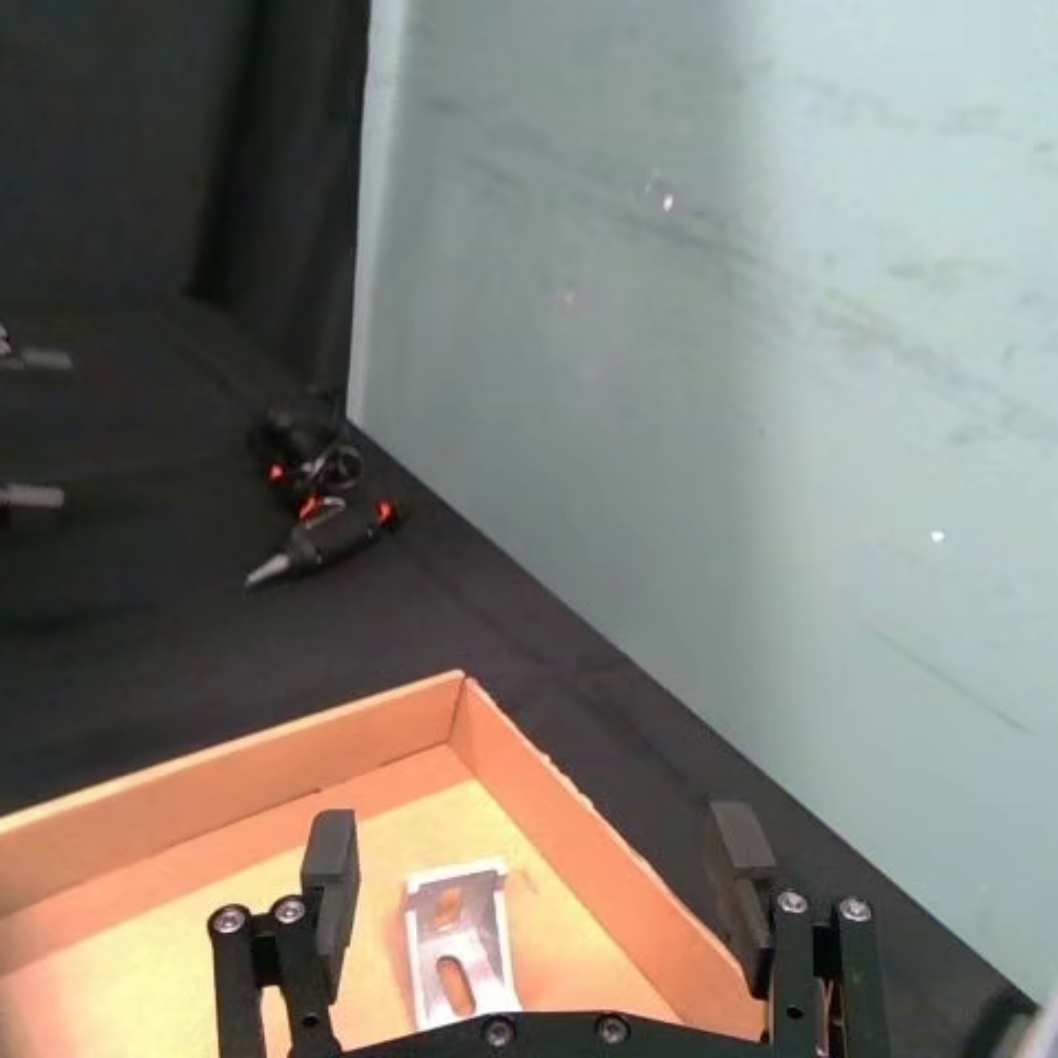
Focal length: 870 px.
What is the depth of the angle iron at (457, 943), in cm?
29.6
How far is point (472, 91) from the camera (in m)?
0.906
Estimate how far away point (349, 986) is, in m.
0.289
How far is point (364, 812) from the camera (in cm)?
35.2
